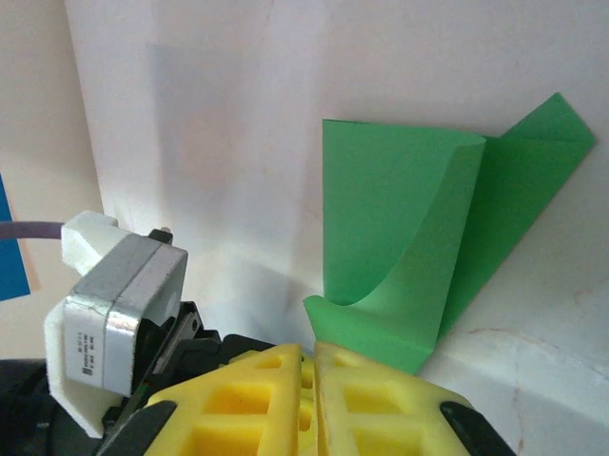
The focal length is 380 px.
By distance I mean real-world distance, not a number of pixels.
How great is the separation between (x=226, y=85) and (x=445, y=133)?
14.5 cm

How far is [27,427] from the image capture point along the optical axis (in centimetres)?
16.3

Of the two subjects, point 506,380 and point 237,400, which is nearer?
point 237,400

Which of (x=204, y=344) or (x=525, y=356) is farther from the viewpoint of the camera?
(x=204, y=344)

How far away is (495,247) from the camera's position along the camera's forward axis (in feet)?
0.332

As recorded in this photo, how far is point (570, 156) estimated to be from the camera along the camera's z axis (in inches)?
3.31

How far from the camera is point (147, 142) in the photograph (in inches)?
13.84

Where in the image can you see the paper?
(400, 218)

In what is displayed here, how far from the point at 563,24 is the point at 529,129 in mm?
23

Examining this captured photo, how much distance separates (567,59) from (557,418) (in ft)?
0.298

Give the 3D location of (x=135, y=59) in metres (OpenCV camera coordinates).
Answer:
(-0.151, -0.153, 0.335)

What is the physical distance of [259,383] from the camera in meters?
0.071

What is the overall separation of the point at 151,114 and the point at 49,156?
1.297 ft

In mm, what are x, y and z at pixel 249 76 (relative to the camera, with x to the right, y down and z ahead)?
(-27, -77, 188)

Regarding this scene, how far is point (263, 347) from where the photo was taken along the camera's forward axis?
17.9cm

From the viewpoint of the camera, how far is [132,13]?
317 mm

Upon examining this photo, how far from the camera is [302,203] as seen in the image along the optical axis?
0.173 m

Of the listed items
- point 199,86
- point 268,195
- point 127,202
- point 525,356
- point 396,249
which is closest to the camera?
point 525,356
